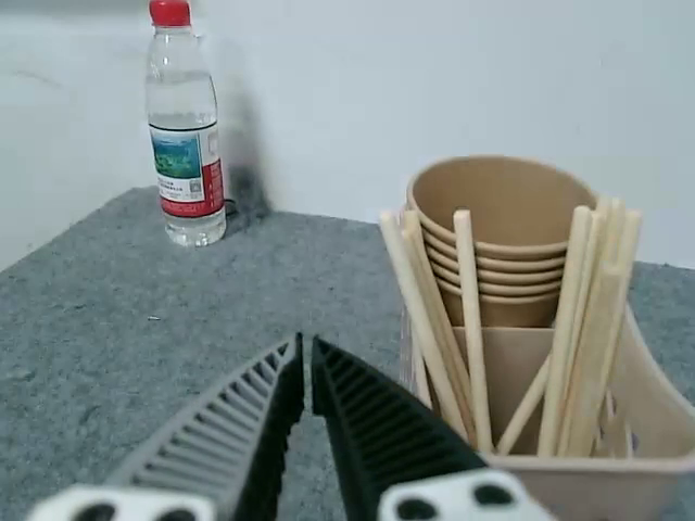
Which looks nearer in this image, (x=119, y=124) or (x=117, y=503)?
(x=117, y=503)

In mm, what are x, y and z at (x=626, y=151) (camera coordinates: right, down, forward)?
(242, -90, 418)

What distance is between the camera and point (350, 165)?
1.610 feet

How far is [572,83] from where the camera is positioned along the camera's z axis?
0.398 m

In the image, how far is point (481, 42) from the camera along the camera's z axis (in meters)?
0.398

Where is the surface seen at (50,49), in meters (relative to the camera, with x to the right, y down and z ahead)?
(-0.295, -0.213, 0.505)

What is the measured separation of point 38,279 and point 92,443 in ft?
0.549

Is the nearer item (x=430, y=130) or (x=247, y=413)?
(x=247, y=413)

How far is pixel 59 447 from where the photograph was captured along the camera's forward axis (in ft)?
0.942

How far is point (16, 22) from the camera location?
49.7 cm

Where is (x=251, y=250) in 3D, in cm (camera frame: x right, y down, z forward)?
(-7.9, -0.7, 44.3)

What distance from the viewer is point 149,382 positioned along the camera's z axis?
32.7 centimetres

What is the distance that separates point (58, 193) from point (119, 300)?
12.22 inches

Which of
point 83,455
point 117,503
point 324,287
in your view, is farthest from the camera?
point 324,287

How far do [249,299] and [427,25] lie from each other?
265mm

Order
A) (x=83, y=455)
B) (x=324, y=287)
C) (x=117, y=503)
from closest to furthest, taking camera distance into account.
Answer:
(x=117, y=503)
(x=83, y=455)
(x=324, y=287)

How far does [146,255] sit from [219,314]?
9.5cm

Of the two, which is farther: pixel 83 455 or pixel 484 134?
pixel 484 134

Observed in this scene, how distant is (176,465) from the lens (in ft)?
0.272

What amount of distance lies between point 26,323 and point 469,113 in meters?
0.393

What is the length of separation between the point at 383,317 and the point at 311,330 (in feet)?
0.199

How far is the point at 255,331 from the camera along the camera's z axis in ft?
1.224

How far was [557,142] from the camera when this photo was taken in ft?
1.409
